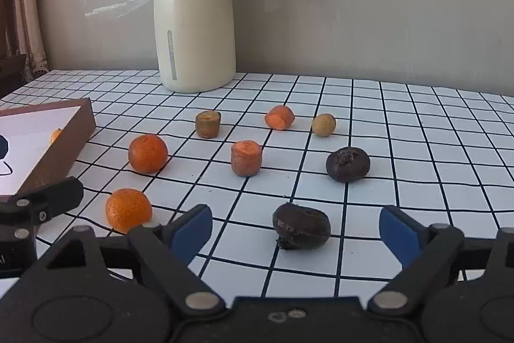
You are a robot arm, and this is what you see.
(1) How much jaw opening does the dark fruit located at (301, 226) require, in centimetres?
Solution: Probably around 4.0 cm.
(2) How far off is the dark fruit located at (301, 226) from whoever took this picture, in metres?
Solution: Approximately 0.213 m.
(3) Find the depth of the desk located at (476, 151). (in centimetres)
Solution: Roughly 34.5 cm from the viewpoint.
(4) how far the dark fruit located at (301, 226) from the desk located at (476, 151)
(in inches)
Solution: 10.1 in
